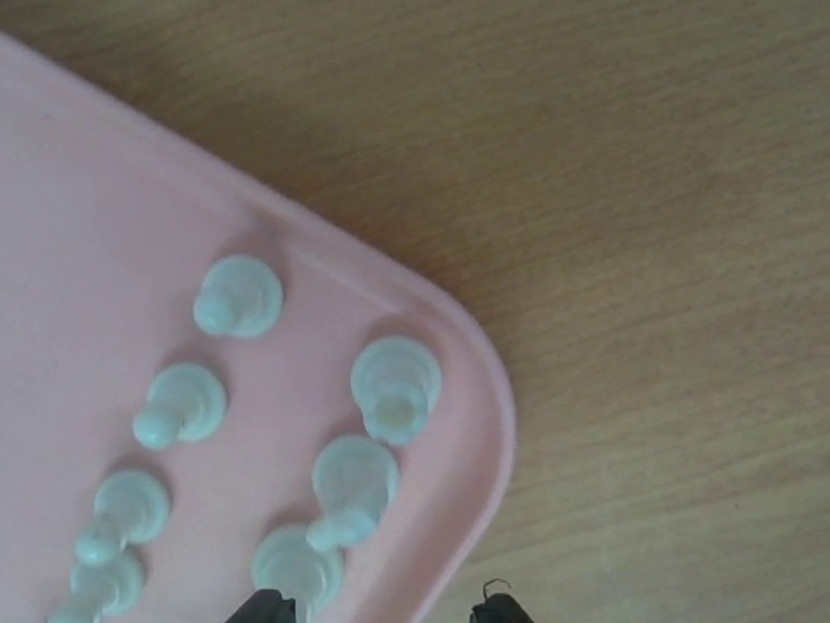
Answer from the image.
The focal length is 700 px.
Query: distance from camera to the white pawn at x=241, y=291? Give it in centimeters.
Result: Roughly 13.5 cm from the viewpoint.
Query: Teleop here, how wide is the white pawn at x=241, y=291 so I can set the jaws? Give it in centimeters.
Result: About 1.6 cm across.
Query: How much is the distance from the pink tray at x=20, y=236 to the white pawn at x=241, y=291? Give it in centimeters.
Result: It comes to 4.6 cm.
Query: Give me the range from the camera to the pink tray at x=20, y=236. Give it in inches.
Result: Roughly 5.4 in.
